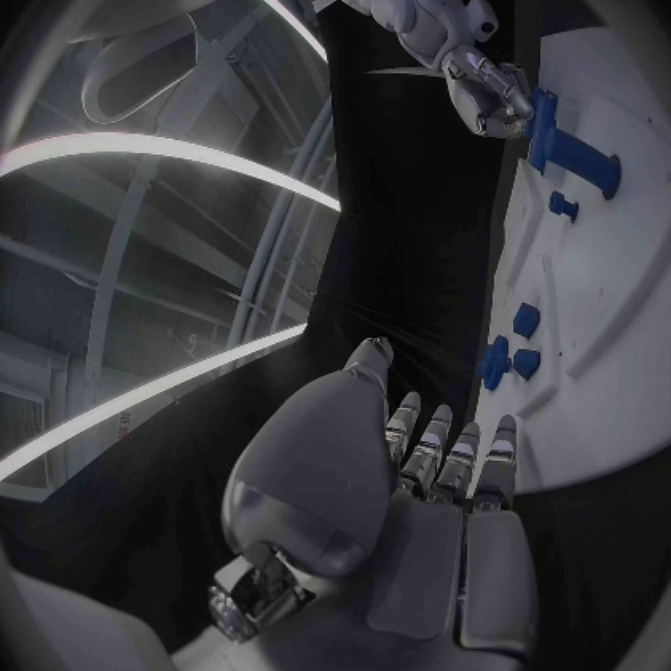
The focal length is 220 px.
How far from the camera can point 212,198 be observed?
1.989m

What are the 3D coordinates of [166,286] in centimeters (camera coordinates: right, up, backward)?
(-173.1, 43.1, -185.3)

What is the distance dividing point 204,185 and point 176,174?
333 millimetres

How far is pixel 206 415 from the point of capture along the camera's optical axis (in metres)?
0.876

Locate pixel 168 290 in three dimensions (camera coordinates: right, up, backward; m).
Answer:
(-1.729, 0.395, -1.879)

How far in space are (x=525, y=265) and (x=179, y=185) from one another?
2.533 metres

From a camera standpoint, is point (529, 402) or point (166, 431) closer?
point (529, 402)

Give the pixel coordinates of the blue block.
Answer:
(574,149)

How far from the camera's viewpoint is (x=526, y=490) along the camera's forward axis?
0.259 feet

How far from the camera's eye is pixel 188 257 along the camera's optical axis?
6.190 ft

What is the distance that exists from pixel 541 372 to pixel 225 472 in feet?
3.031

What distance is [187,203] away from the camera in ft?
5.820

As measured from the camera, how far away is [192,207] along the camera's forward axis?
72.29 inches

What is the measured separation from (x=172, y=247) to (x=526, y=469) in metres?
2.460

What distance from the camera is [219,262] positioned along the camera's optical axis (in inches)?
85.49

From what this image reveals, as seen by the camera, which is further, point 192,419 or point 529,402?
point 192,419

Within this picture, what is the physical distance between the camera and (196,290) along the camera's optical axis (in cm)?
212.5
